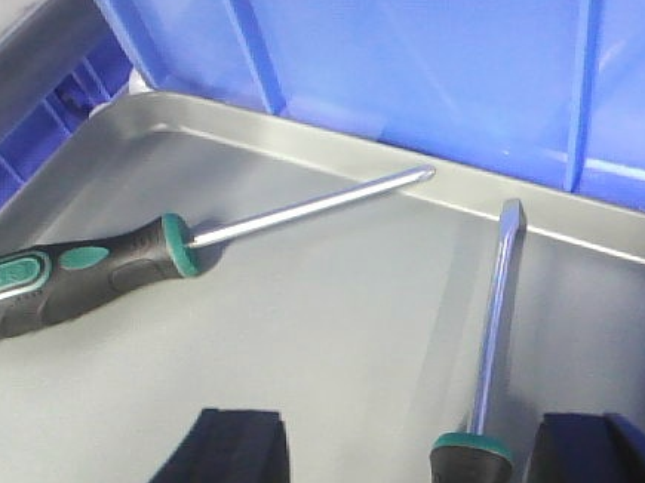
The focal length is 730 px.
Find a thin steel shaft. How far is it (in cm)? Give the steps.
Position in the image: (407, 177)
Opposite edges: (187, 244), (434, 170)
Apparent span = √((434 − 187)² + (244 − 170)²) = 258 px
True span ≈ 10.3 cm
Distance = focal length × true span / apparent span = 730 × 10.3 / 258 = 29.1 cm
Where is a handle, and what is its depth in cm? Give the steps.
Position in the image: (24, 291)
Opposite edges: (50, 245), (73, 317)
Apparent span = √((73 − 50)² + (317 − 245)²) = 76 px
True span ≈ 2.9 cm
Distance = focal length × true span / apparent span = 730 × 2.9 / 76 = 27.9 cm
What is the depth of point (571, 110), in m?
0.249
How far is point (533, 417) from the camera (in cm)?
25.0
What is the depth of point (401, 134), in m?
0.309
